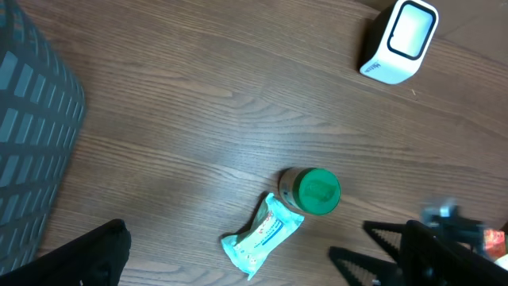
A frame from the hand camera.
**can u tell if the teal tissue pack is left or right of gripper**
Left, judging by the image.

**Give me the side offset to the dark ribbed bin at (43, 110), measured from the fingertips.**
From here, 20.9 centimeters to the left.

**How far above or below the gripper's pointing line does the teal tissue pack sit in the in-hand camera?**
23.4 centimeters down relative to the gripper axis.

**The dark ribbed bin — how far ahead of the fingertips along the approach axis?**
16.9 centimeters from the fingertips.

**Advance the TCP 50 centimeters along its approach direction: would it remain short of the teal tissue pack?**
Nope

